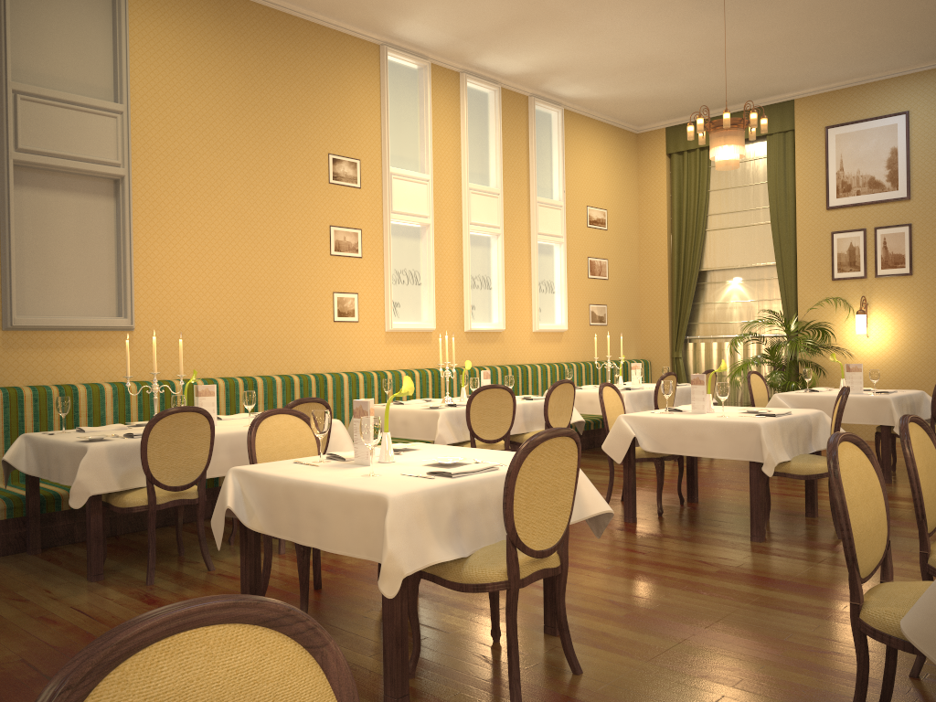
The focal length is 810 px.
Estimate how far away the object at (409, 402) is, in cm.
719.7
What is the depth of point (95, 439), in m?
4.586
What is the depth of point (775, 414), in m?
5.416
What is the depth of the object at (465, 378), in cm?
735.5
